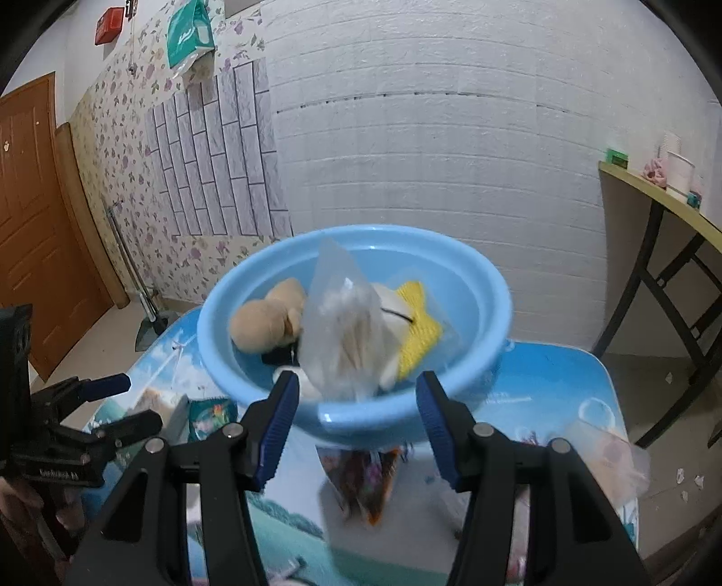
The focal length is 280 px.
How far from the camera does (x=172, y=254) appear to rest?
1093 millimetres

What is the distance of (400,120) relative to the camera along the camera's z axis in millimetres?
560

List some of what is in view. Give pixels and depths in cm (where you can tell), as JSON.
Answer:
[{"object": "clear bag", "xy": [348, 334]}, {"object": "blue basin", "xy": [490, 289], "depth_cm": 20.4}]

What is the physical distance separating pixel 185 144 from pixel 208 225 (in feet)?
1.115

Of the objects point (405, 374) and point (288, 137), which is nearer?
point (405, 374)

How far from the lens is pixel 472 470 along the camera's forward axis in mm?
62

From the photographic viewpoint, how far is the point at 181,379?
26.6cm

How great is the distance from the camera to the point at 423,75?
18.42 inches

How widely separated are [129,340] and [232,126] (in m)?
1.309

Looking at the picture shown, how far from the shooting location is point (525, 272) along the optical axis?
69.7cm

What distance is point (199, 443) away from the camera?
0.069 metres

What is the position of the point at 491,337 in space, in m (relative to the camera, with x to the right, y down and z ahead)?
(0.080, 0.020, 0.153)

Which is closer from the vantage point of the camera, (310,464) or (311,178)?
(310,464)

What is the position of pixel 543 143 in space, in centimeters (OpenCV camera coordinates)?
(44.7, -39.1, 47.2)

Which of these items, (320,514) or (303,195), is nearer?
(320,514)

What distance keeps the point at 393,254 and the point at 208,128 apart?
831 millimetres

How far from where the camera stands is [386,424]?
12.1 centimetres

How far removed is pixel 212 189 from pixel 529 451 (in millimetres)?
1053
